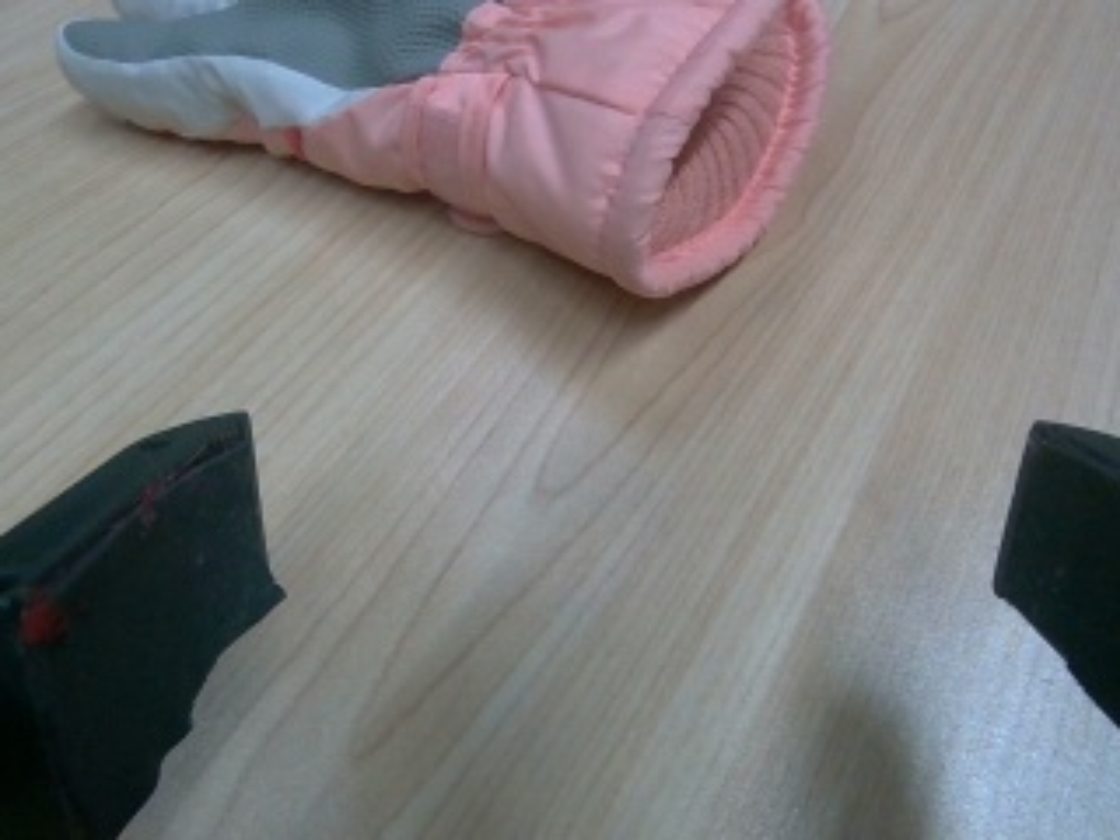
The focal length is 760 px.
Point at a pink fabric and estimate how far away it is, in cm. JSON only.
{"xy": [603, 131], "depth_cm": 13.3}
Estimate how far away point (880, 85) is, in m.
0.204
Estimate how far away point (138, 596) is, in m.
0.067
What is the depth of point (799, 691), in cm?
11.1
